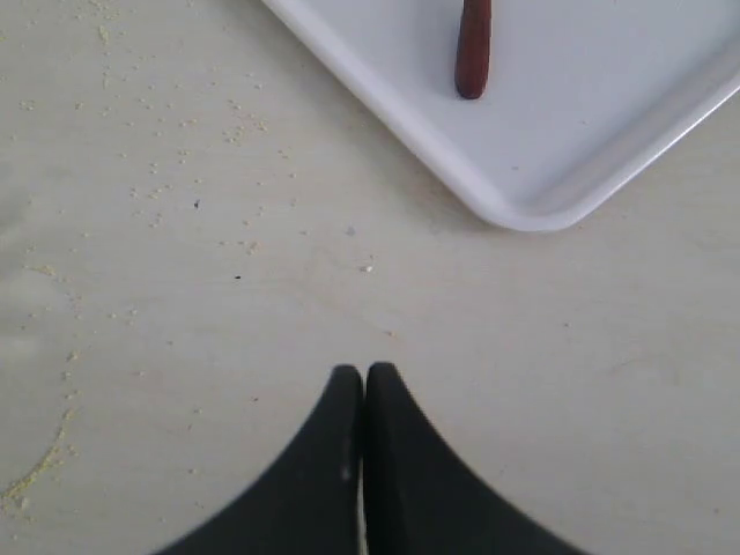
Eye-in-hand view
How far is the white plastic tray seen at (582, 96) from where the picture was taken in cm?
About 26.5 centimeters

